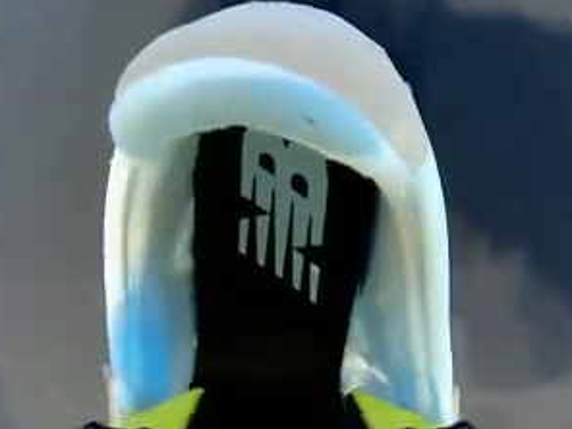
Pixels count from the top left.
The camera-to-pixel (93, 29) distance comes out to 164mm.
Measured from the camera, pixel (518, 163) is 160mm away.
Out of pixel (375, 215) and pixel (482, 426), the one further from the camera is pixel (482, 426).
